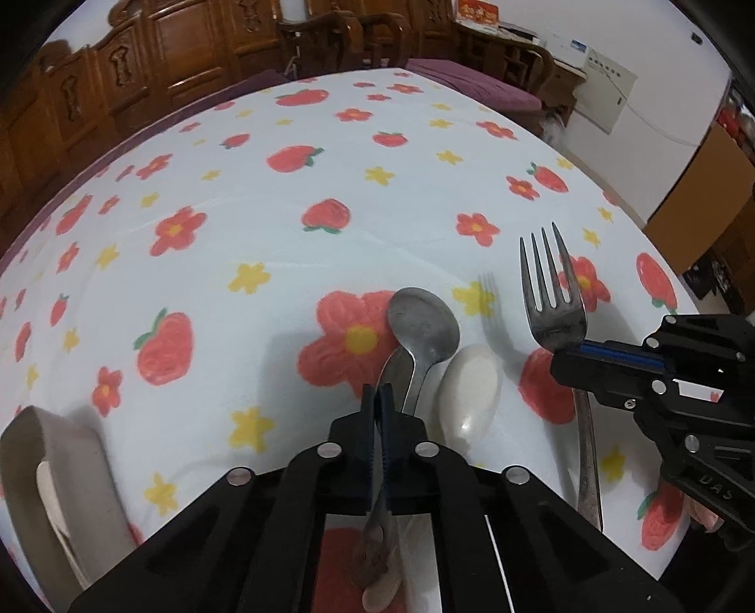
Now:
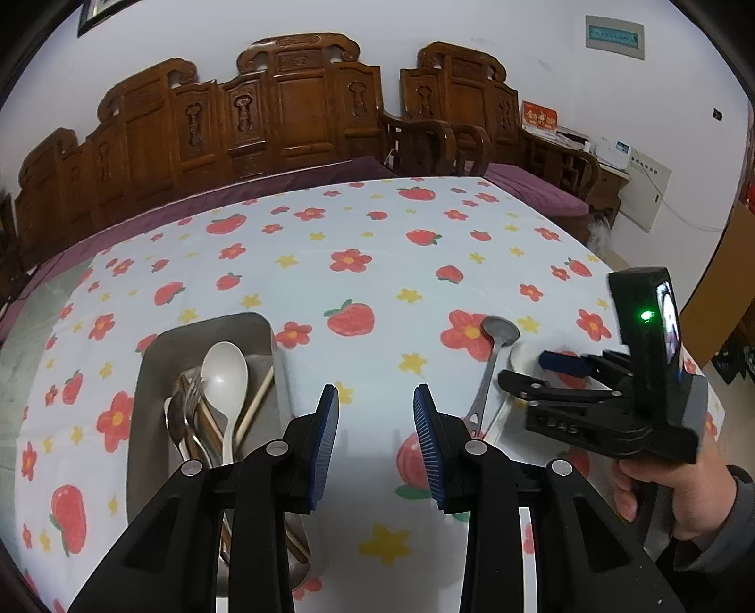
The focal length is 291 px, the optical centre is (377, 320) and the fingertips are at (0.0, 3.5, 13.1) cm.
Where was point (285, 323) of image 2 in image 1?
[99, 370]
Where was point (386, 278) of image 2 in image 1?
[220, 250]
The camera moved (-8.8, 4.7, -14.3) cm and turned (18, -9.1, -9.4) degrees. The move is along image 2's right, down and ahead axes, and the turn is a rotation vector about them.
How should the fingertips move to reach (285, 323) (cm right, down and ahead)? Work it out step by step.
Match in image 1: (99, 370)
Lens distortion: too large to triangulate
Depth by eye ~ 29.2 cm
Right of the camera ~ -9.5 cm
Down from the camera ~ 0.3 cm
From the fingertips = (right, down, depth) - fingertips = (-9.5, 0.3, 29.2) - (0.0, 3.5, 13.1) = (-9.5, -3.2, 16.1) cm
Between the fingers? no
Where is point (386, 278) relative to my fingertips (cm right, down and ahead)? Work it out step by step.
Match in image 1: (220, 250)
Lens distortion: too large to triangulate
Depth by eye ~ 34.9 cm
Right of the camera = (x - centre x) * depth / focal length = (386 - 377) * 34.9 / 291 = 1.1 cm
Down from the camera = (y - centre y) * depth / focal length = (278 - 320) * 34.9 / 291 = -5.0 cm
From the fingertips = (right, down, depth) - fingertips = (1.1, -5.0, 34.9) - (0.0, 3.5, 13.1) = (1.1, -8.5, 21.8) cm
Between the fingers? no
